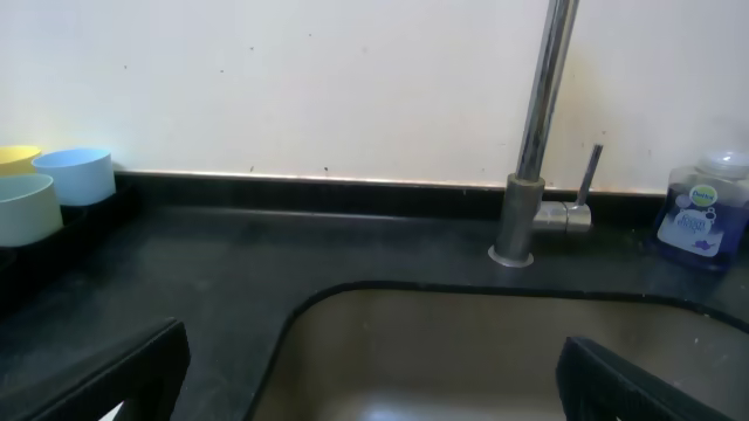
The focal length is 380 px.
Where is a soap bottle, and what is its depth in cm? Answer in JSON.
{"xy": [700, 222], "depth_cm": 40.6}
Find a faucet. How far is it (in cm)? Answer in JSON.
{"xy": [529, 214], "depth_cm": 39.4}
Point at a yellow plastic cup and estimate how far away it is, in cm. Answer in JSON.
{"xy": [19, 159], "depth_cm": 46.5}
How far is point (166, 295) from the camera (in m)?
0.374
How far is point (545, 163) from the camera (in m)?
0.485
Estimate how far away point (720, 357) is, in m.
0.352
